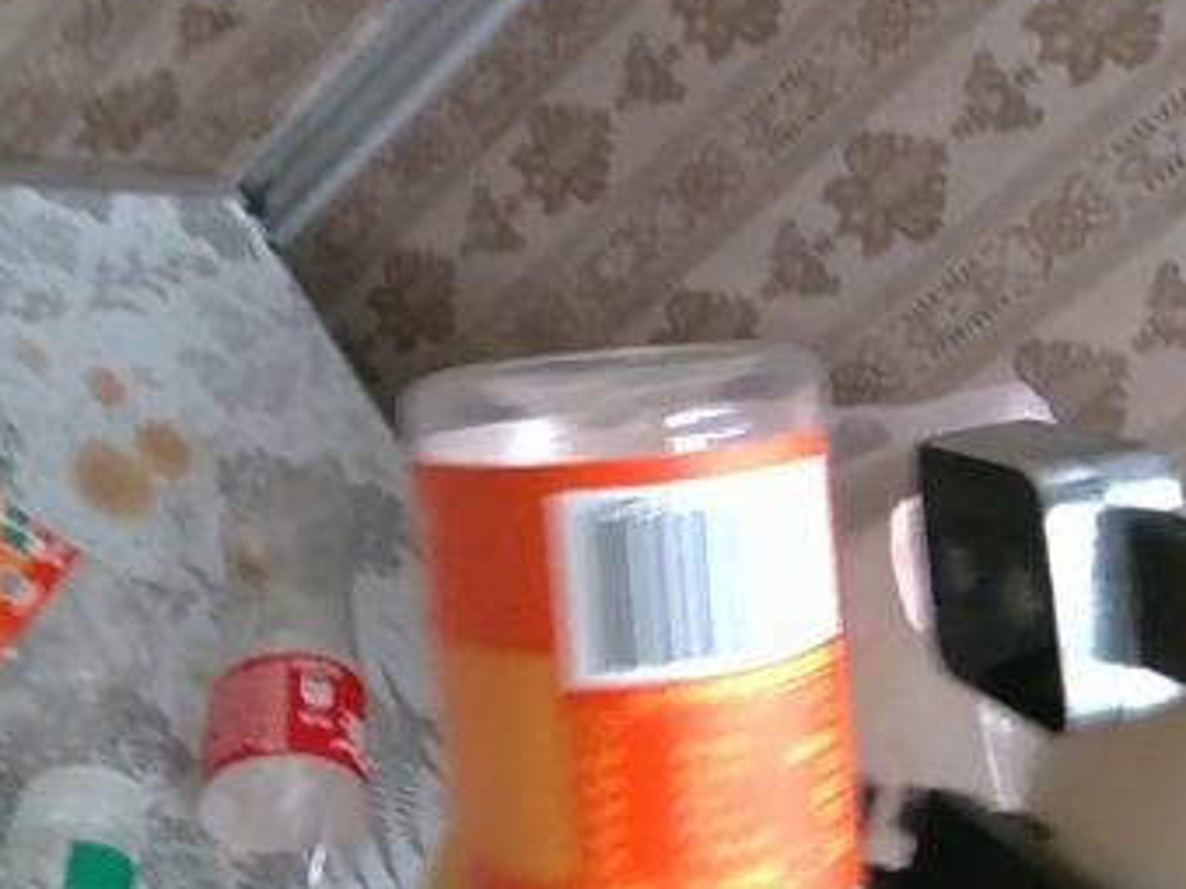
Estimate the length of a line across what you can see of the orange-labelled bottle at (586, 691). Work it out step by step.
Physical span ~ 5.4 cm
Opposite edges: (438, 704), (849, 669)
Apparent span = sqrt((849 - 438)**2 + (704 - 669)**2) = 412 px
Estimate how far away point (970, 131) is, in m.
0.71
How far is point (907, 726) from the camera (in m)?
0.44
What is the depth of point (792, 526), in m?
0.17
